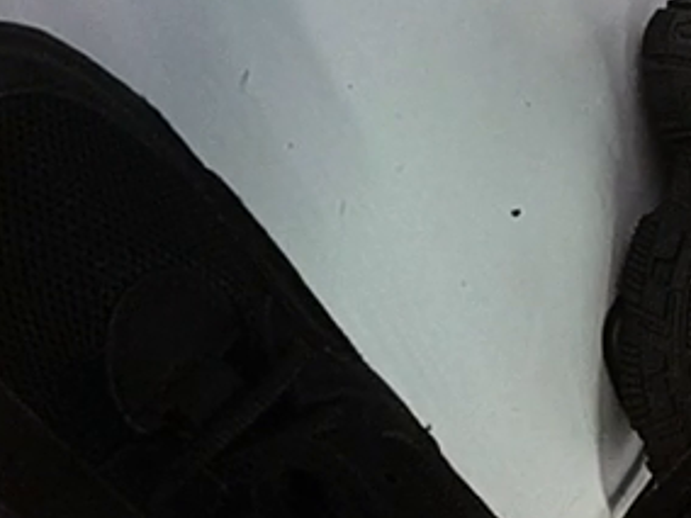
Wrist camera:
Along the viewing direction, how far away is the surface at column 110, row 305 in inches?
5.3
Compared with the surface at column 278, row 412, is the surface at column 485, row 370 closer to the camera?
No.
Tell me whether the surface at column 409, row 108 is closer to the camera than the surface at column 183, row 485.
No.
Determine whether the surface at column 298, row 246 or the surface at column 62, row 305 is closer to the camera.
surface at column 62, row 305
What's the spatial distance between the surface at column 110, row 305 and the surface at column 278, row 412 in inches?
1.4
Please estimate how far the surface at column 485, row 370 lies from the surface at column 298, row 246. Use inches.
3.5
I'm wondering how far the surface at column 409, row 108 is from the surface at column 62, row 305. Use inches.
6.9
